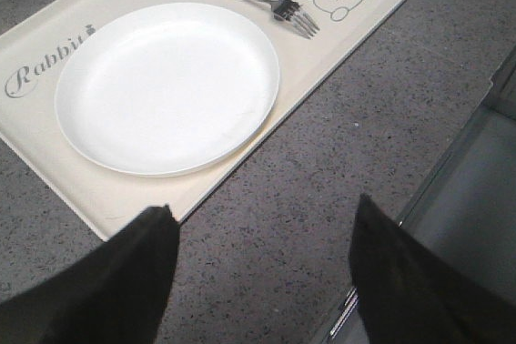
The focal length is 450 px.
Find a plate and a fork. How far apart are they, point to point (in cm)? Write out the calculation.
Plate: pixel (171, 86), depth ≈ 38.6 cm
Fork: pixel (287, 10), depth ≈ 41.8 cm
Gap across the image ≈ 12.6 cm
Depth gap = 41.8 - 38.6 = 3.2 cm
Total distance = √(gap across the image² + depth gap²) = √(12.6² + 3.2²) = 13.0 cm
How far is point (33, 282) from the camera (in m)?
0.303
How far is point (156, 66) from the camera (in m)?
0.400
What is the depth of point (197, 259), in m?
0.304
